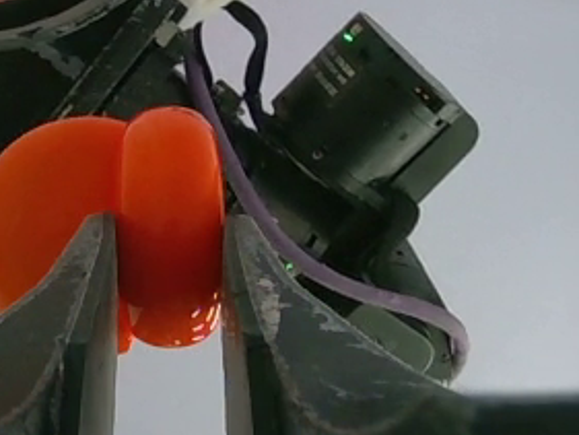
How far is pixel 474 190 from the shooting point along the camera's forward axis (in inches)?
40.93

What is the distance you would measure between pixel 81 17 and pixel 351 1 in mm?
761

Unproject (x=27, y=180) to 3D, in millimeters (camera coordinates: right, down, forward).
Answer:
(-52, -7, 157)

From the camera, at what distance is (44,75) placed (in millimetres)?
258

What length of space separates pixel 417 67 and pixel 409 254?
0.095 metres

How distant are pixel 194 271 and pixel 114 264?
1.7cm

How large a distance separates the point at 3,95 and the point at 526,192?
0.897 meters

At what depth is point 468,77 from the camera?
103.2 centimetres

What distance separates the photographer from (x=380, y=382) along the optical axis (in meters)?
0.079

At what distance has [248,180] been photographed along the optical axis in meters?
0.313

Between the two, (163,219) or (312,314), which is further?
(163,219)

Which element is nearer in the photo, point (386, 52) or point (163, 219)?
point (163, 219)

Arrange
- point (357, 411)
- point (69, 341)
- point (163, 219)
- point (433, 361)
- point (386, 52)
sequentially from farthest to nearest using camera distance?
1. point (433, 361)
2. point (386, 52)
3. point (163, 219)
4. point (69, 341)
5. point (357, 411)

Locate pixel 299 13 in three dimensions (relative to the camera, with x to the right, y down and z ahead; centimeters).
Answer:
(1.2, -24.4, 95.3)

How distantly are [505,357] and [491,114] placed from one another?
30.2 centimetres

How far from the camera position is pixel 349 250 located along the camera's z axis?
341mm

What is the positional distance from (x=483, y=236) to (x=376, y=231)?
734 mm

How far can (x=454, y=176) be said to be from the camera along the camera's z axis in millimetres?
1030

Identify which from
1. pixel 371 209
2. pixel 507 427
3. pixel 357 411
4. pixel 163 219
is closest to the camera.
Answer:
pixel 507 427

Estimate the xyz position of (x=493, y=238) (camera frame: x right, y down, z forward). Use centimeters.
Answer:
(25.0, 2.3, 105.0)

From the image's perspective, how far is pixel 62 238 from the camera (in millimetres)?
156

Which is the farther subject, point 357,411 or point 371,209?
point 371,209

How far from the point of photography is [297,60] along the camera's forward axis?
0.953 metres
